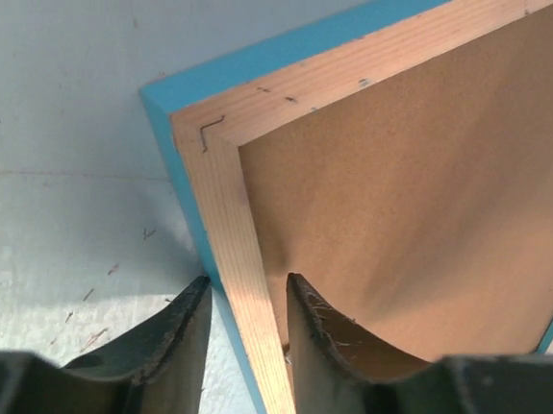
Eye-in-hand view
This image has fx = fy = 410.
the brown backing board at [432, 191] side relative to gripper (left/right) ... Right
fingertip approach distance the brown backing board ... 0.05 m
